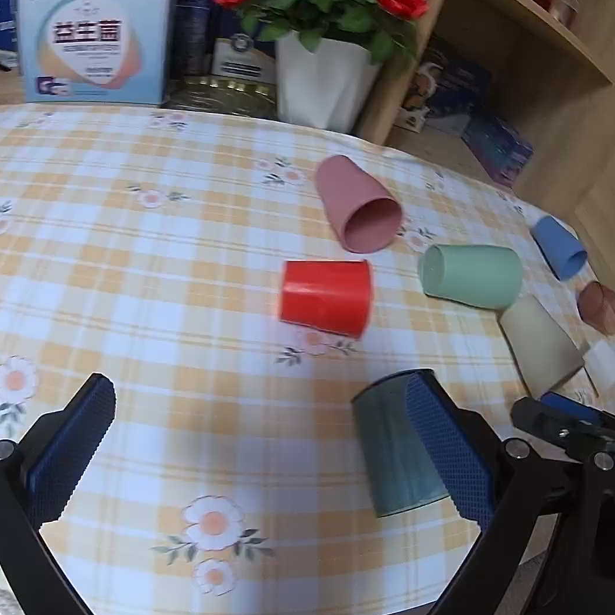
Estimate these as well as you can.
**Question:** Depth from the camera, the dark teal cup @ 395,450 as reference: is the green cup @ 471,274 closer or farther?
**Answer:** farther

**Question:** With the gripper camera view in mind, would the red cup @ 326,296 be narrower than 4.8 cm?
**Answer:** no

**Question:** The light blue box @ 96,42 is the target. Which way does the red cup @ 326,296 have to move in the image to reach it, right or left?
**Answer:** left

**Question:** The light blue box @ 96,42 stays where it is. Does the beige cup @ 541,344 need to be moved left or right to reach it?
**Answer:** left

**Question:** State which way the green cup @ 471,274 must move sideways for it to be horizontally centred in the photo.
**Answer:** left

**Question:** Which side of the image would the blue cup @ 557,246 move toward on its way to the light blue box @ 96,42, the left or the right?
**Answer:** left

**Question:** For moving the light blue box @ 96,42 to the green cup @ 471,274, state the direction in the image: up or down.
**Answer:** down

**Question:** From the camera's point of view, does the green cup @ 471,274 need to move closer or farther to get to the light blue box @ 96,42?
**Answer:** farther

